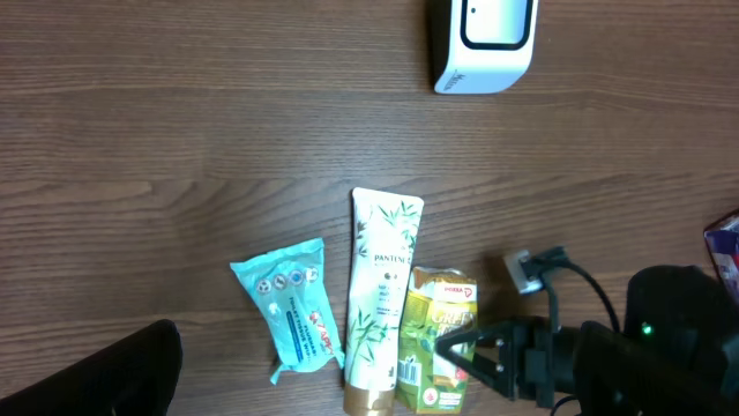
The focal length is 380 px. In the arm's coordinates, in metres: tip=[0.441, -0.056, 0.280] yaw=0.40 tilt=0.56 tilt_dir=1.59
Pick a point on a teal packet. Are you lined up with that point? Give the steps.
Teal packet: pixel (281, 276)
Where the gripper would land: (305, 260)
Gap right in the image ≈ -0.021 m
Gap up in the image ≈ -0.015 m
Image right, in the arm's axes = (cos(yaw), sin(yaw)) = (cos(0.40), sin(0.40)) = (0.921, 0.389)
Image up, in the arm's axes = (-sin(yaw), cos(yaw)) = (-0.389, 0.921)
Move = gap right × image right + gap up × image up = -0.021 × (0.921, 0.389) + (-0.015) × (-0.389, 0.921) = (-0.014, -0.022) m
Goal = tip + move = (0.441, -0.056) + (-0.014, -0.022) = (0.427, -0.078) m
Length of the move = √((-0.014)² + (-0.022)²) = 0.026 m
Lined up (within 0.02 m)? 0.026 ≥ 0.02, so no
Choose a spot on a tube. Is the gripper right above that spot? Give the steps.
Tube: pixel (386, 212)
Where the gripper would land: (305, 260)
Gap right in the image ≈ 0.079 m
Gap up in the image ≈ 0.047 m
Image right, in the arm's axes = (cos(yaw), sin(yaw)) = (cos(0.40), sin(0.40)) = (0.921, 0.389)
Image up, in the arm's axes = (-sin(yaw), cos(yaw)) = (-0.389, 0.921)
Move = gap right × image right + gap up × image up = 0.079 × (0.921, 0.389) + 0.047 × (-0.389, 0.921) = (0.054, 0.074) m
Goal = tip + move = (0.441, -0.056) + (0.054, 0.074) = (0.495, 0.018) m
Length of the move = √(0.054² + 0.074²) = 0.092 m
Lined up (within 0.02 m)? 0.092 ≥ 0.02, so no
